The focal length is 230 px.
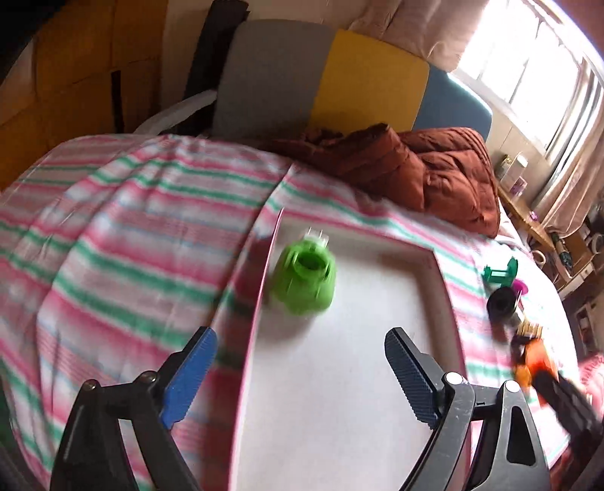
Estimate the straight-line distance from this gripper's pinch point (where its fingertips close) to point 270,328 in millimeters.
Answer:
57

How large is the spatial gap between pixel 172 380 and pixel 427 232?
0.374m

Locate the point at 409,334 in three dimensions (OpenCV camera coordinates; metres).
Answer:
(0.108, 0.069, 0.203)

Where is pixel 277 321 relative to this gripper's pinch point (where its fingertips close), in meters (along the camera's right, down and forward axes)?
(-0.018, 0.012, 0.054)

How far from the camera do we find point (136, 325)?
15.6 cm

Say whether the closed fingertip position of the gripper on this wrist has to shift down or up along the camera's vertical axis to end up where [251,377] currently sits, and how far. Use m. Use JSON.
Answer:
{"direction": "down", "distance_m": 0.048}

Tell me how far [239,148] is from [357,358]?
0.361 m

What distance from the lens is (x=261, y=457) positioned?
0.383 ft

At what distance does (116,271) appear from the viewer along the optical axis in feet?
0.587

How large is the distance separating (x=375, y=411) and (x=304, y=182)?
295mm

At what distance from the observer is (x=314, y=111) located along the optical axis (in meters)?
0.710

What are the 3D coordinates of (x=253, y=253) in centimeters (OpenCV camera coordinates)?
(-4.4, -1.0, 21.9)

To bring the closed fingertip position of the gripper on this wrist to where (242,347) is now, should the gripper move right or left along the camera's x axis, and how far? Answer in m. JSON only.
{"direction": "left", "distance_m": 0.044}

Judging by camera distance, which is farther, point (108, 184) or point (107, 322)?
point (108, 184)

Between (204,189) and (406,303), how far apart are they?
0.278m

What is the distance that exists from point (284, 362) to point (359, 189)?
0.289 meters

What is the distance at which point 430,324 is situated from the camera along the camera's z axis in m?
0.215

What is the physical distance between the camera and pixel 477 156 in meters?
0.427

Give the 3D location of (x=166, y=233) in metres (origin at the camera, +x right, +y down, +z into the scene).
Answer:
(-0.143, -0.032, 0.219)

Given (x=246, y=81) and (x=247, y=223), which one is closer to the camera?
(x=247, y=223)

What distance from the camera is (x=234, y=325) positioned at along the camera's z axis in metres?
0.172

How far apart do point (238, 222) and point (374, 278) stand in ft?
0.524

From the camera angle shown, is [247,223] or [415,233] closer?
[247,223]

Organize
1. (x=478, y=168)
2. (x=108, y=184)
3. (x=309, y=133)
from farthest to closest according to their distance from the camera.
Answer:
(x=309, y=133) > (x=478, y=168) > (x=108, y=184)

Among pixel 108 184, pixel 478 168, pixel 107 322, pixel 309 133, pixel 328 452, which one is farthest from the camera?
pixel 309 133

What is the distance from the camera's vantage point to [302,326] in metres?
0.187

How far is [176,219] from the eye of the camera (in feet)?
0.767
